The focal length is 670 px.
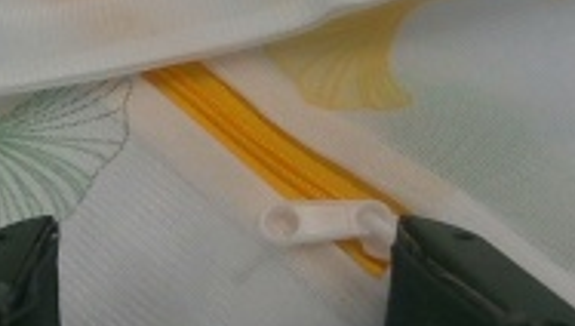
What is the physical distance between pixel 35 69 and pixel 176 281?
5.6 cm

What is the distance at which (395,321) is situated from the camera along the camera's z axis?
0.316 feet

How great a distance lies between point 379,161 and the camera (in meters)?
0.127

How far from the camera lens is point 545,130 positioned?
5.29 inches

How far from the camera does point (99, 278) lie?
112 millimetres

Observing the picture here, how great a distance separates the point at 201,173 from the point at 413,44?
0.052 metres

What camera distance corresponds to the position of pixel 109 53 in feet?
0.451

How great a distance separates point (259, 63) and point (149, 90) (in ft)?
0.075

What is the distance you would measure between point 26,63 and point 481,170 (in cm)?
9.2

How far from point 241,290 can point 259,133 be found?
32 mm

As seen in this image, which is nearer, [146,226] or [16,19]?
[146,226]

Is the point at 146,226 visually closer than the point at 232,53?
Yes

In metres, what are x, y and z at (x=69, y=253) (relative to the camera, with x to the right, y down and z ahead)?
(-0.039, 0.016, 0.114)

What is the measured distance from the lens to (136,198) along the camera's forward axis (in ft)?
0.396

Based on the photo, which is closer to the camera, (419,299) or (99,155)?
(419,299)

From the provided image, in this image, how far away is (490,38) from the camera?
146 millimetres

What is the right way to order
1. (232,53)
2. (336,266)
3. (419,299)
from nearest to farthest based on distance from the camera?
(419,299)
(336,266)
(232,53)

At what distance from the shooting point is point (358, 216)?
4.66 inches

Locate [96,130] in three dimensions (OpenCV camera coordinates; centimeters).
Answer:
(-3.7, -0.6, 12.8)

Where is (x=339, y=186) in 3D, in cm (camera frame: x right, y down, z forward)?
(0.9, 0.4, 12.3)

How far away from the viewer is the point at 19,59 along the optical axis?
0.445 feet

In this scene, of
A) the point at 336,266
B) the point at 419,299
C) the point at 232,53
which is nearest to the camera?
the point at 419,299

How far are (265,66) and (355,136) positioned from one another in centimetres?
2.4
